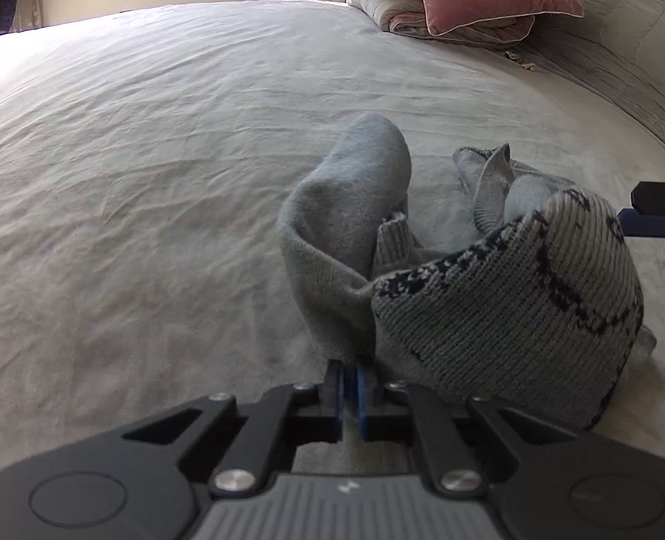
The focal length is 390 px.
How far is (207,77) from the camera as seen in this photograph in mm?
469

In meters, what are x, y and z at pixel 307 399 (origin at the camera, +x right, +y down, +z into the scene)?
(-0.007, 0.035, 0.101)

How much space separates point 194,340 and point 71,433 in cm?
8.1

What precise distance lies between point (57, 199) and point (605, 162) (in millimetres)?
671

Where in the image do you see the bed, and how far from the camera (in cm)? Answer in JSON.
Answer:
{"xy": [145, 170], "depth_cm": 28.7}

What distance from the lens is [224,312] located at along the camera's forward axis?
7.84 inches

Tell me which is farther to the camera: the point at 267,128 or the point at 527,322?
the point at 267,128

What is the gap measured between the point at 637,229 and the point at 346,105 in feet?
1.10

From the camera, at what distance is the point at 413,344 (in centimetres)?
12.4

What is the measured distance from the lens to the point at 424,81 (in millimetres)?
553

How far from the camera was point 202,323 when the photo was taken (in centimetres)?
19.3

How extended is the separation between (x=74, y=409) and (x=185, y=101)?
369 mm

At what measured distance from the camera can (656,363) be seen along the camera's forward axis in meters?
0.20

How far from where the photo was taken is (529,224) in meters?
0.11

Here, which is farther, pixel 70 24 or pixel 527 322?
pixel 70 24

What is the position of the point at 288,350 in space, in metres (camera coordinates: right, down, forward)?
(-0.022, 0.039, 0.187)

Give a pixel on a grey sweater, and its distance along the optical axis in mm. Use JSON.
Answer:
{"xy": [502, 294], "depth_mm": 117}

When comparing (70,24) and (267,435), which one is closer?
(267,435)

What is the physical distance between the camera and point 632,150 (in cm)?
53.3
